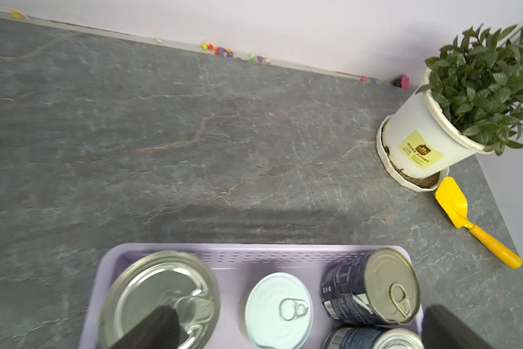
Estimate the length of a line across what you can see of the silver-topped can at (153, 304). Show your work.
Actual span ≈ 8.5 cm
Opposite edges: (109, 292), (216, 323)
Apparent span = √((216 − 109)² + (323 − 292)²) = 111 px
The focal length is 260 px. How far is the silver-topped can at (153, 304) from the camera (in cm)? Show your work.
Depth = focal length × actual span / apparent span = 260 × 8.5 / 111 = 19.9 cm
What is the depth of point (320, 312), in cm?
34.7
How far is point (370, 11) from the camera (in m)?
0.481
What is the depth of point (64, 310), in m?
0.266
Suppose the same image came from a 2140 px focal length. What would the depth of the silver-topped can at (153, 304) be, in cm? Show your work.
Depth = focal length × actual span / apparent span = 2140 × 8.5 / 111 = 163.9 cm
